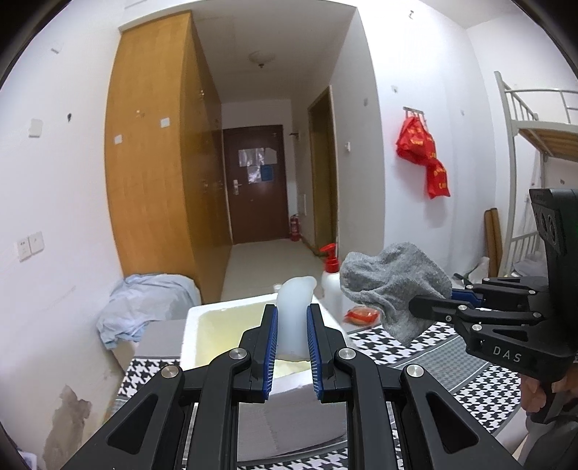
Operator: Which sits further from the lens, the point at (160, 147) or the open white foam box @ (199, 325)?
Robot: the point at (160, 147)
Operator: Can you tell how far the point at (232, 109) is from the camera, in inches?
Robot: approx. 134.1 inches
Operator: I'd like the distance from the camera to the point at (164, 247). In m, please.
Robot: approx. 1.291 metres
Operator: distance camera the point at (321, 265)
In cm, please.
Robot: approx. 273.2 centimetres
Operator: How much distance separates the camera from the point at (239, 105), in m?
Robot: approx. 3.412 metres
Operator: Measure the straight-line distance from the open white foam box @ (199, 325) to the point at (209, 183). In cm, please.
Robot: approx. 212.7 centimetres
